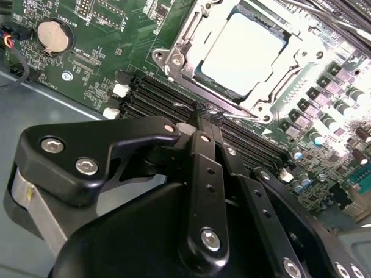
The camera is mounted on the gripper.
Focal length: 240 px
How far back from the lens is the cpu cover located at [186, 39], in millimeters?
155 millimeters.
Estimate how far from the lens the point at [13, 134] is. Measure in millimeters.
136 millimeters.
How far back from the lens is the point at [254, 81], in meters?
0.167 meters.
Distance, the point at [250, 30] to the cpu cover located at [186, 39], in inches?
1.5 inches.
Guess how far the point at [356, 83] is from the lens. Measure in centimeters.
17.2 centimeters.
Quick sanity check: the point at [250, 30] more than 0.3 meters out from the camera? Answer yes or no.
No.
